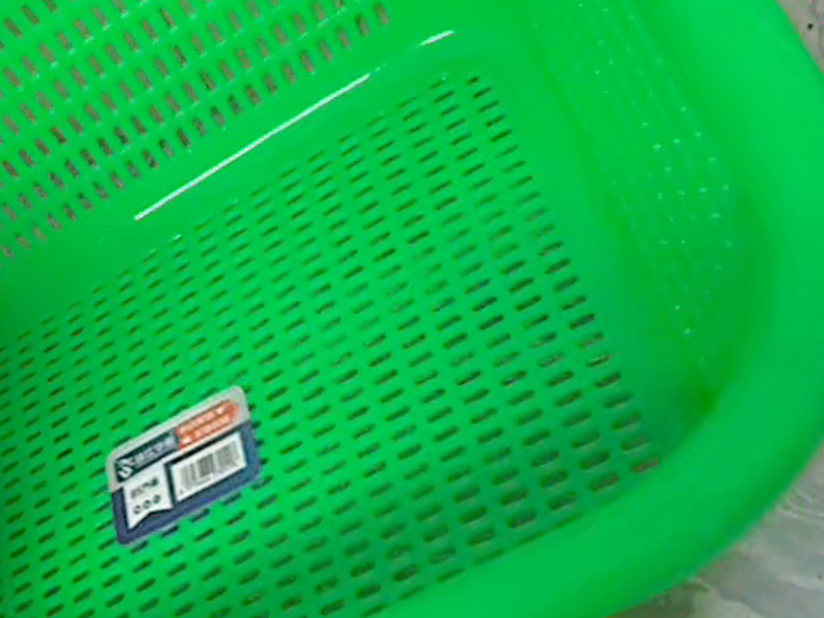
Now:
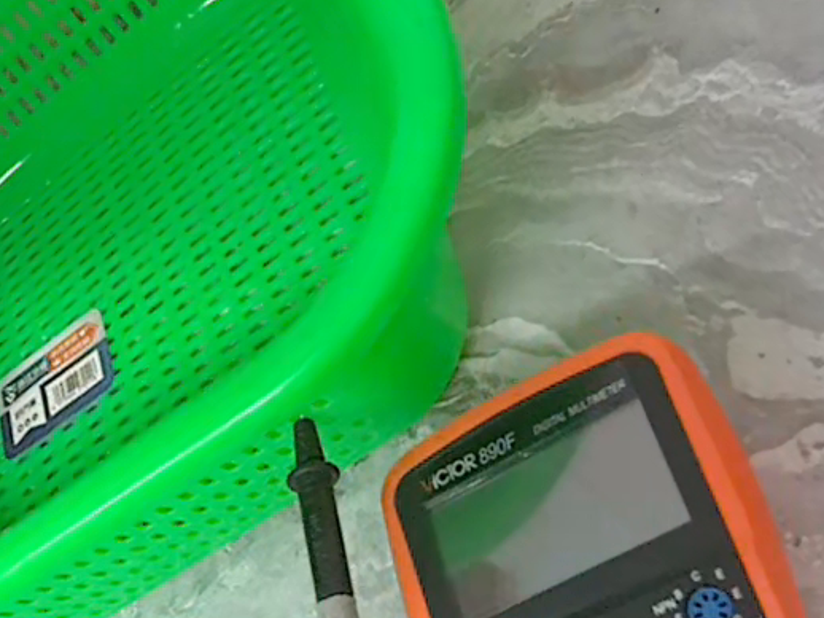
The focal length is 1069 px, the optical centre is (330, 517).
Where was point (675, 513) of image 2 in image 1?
out of view
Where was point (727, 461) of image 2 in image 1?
out of view
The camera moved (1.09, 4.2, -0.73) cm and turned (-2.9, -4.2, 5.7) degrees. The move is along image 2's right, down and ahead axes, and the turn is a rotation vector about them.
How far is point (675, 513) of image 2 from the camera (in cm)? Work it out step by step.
In image 1: out of view, so can't triangulate
Depth ≈ 22.8 cm
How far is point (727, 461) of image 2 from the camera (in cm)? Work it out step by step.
In image 1: out of view, so can't triangulate
Depth ≈ 22.7 cm
